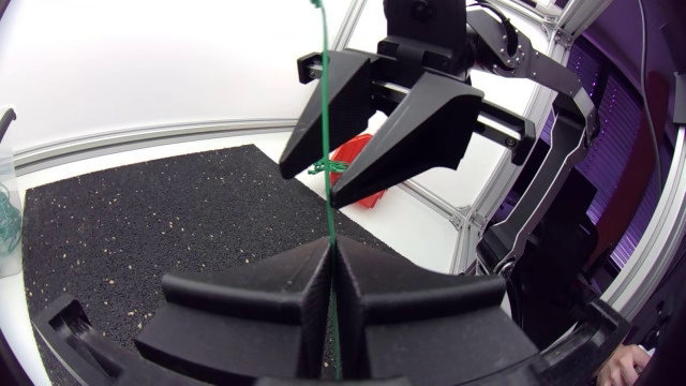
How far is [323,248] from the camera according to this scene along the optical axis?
8.4 cm

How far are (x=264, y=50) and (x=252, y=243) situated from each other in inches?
22.10

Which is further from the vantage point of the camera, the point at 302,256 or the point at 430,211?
the point at 430,211

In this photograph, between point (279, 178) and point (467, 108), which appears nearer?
point (467, 108)

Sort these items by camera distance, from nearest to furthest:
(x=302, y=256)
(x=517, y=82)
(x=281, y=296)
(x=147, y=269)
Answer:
(x=281, y=296)
(x=302, y=256)
(x=147, y=269)
(x=517, y=82)

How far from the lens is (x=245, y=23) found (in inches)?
20.84

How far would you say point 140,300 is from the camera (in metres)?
0.185

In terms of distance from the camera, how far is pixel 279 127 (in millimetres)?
834

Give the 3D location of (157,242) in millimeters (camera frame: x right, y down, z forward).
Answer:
(-245, 95, 265)

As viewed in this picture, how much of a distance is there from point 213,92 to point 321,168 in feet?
1.229

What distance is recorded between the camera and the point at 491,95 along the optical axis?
62.4 cm

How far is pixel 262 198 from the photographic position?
0.457 m

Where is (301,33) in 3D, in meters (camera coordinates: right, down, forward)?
(-0.103, -0.468, 0.705)

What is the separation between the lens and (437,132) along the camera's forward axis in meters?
0.118

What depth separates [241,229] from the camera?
365mm

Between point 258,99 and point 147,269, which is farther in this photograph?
point 258,99

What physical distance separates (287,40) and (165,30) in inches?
15.65

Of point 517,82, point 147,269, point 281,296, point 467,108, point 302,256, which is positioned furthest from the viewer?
point 517,82

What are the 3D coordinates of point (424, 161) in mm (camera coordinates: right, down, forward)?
(50, -7, 127)

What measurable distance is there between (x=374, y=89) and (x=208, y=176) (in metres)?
0.415

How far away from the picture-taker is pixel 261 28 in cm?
57.9

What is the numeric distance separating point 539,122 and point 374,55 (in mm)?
710

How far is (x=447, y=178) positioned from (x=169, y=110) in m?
0.856
